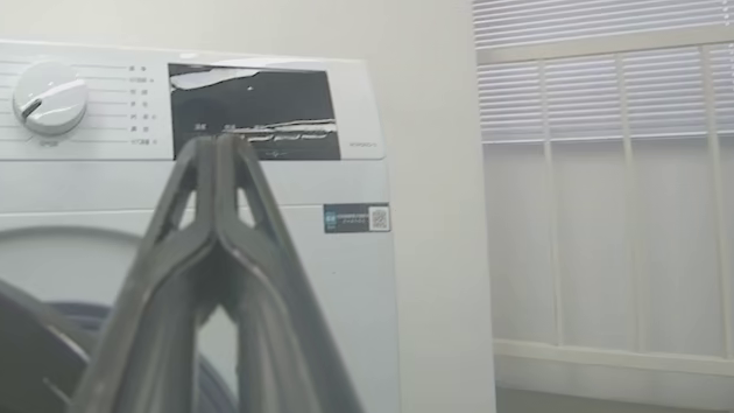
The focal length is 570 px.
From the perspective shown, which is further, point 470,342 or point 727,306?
point 727,306

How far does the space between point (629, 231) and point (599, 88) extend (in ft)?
1.40

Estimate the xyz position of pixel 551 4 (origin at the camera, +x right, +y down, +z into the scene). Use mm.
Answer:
(539, -601, 1790)

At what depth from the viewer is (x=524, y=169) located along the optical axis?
194.0 centimetres

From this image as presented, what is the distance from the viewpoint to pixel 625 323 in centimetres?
195.8

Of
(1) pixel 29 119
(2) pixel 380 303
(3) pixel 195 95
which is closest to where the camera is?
(1) pixel 29 119

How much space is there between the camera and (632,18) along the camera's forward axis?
1.75 metres

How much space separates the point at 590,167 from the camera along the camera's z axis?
1898 millimetres

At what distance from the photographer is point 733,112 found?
176.1 centimetres

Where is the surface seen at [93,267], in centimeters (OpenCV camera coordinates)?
(-20.7, 5.1, 41.6)

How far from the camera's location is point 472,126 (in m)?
1.34

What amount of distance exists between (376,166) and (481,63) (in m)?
1.40

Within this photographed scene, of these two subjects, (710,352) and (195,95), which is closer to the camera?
(195,95)

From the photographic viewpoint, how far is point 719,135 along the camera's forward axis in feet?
5.88

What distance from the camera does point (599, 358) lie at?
6.501 feet

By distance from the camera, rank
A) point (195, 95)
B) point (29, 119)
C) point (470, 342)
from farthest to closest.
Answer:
point (470, 342), point (195, 95), point (29, 119)

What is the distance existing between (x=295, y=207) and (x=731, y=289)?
172.8cm

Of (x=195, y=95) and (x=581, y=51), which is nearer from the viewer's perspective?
(x=195, y=95)

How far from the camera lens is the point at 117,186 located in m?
0.42

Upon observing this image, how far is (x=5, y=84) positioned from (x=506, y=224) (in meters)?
1.75

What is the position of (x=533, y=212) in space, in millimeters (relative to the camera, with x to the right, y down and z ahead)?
(496, 12, 1960)

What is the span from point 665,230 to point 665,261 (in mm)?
91

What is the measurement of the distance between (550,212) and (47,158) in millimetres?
1730
